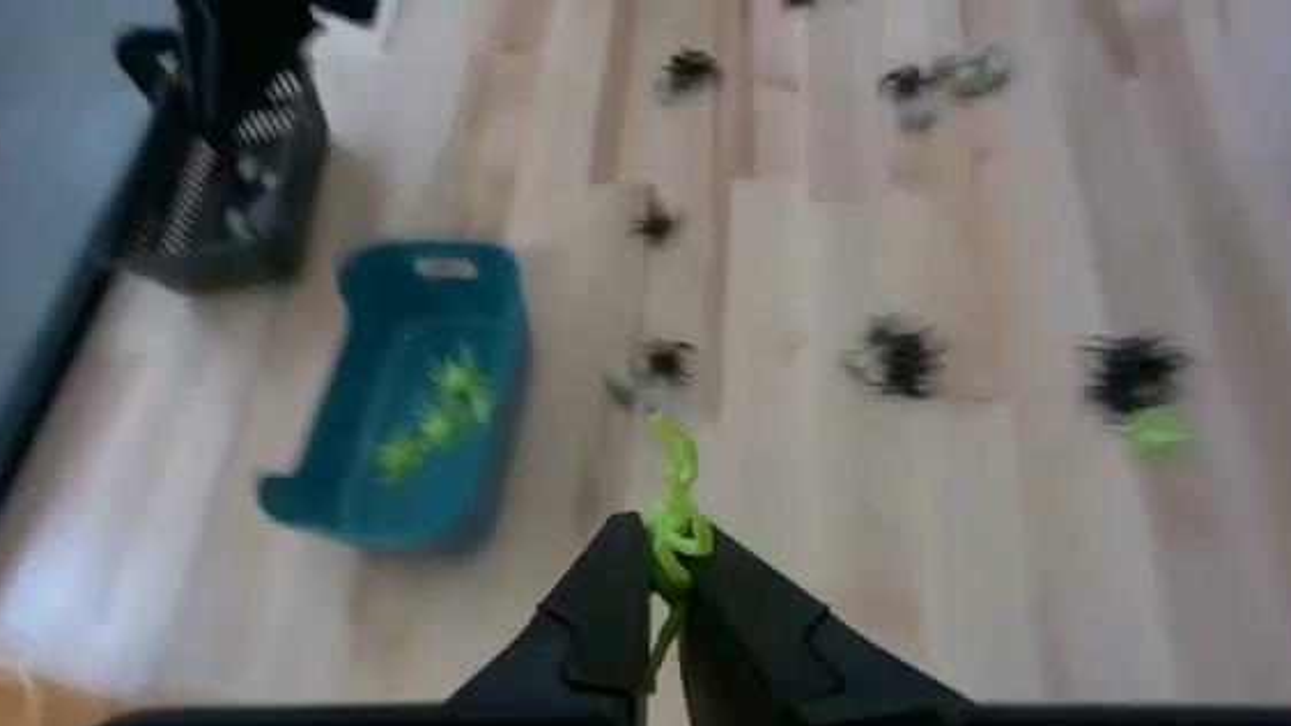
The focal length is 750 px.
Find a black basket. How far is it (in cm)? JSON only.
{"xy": [178, 260], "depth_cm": 42.3}
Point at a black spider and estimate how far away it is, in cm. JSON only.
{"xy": [1135, 364], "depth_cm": 33.1}
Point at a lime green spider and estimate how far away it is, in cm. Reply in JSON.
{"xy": [400, 449], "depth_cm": 38.3}
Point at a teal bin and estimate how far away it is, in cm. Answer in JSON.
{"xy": [433, 290], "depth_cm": 39.8}
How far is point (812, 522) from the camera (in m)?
0.331
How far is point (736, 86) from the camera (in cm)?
46.0
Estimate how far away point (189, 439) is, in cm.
42.1
